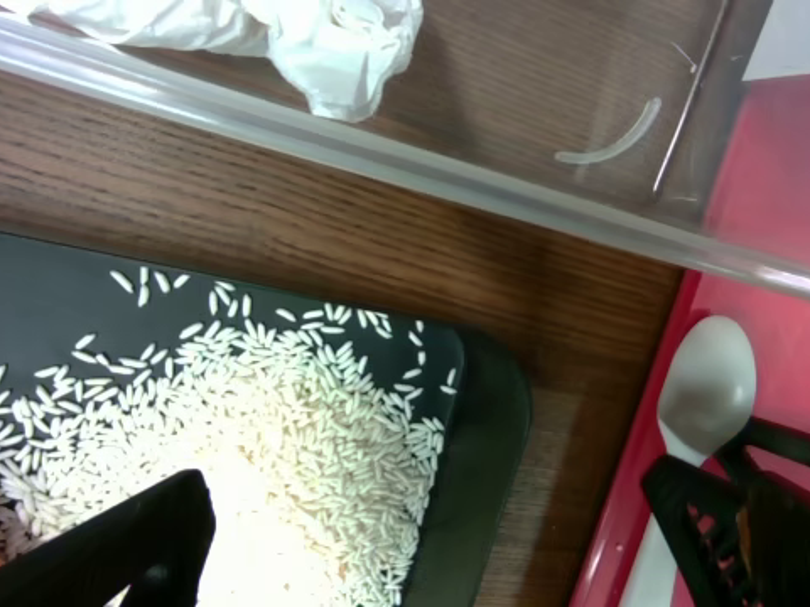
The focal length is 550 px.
How far forward along the gripper's axis does the white spoon seen at (707, 393) sit relative to the gripper's fingertips? Tell me briefly.
Roughly 9.3 cm ahead of the tips.

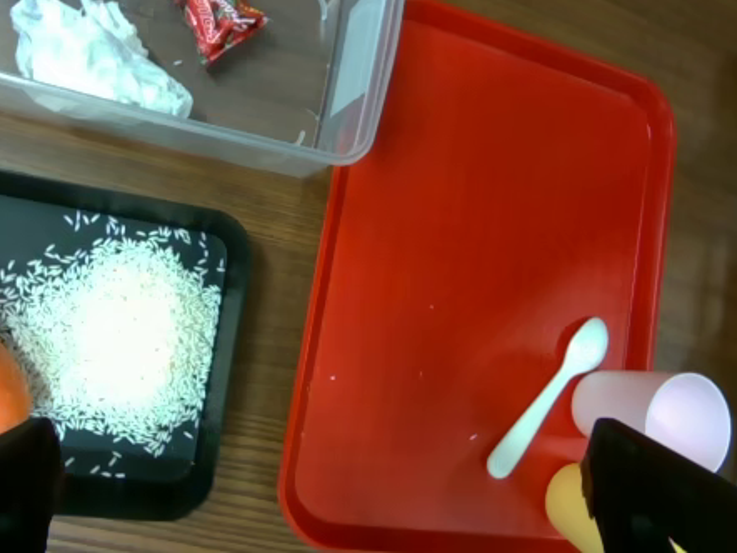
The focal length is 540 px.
How far forward along the gripper's axis does the red wrapper seen at (224, 20) sit relative to the gripper's fingertips? Tell me briefly.
Roughly 31.4 cm ahead of the tips.

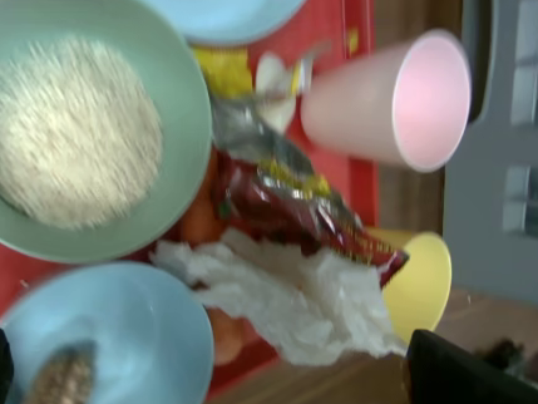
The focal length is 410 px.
How far forward along the gripper's axis does the yellow cup seen at (418, 287) sit relative to the gripper's fingertips? Tell me briefly.
Roughly 15.8 cm ahead of the tips.

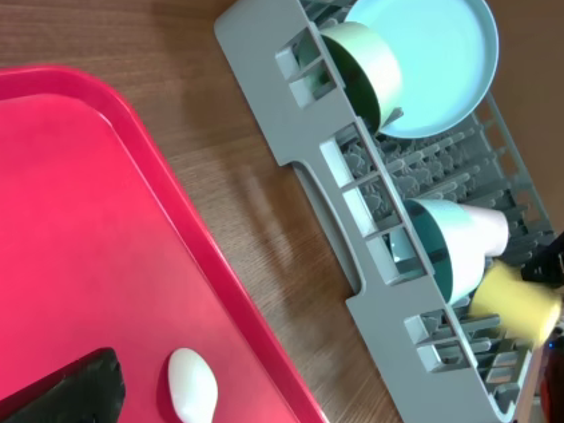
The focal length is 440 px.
How far forward along the gripper's axis does the white spoon seen at (191, 375) sit relative to the gripper's fingertips? Tell me briefly.
Roughly 14.3 cm ahead of the tips.

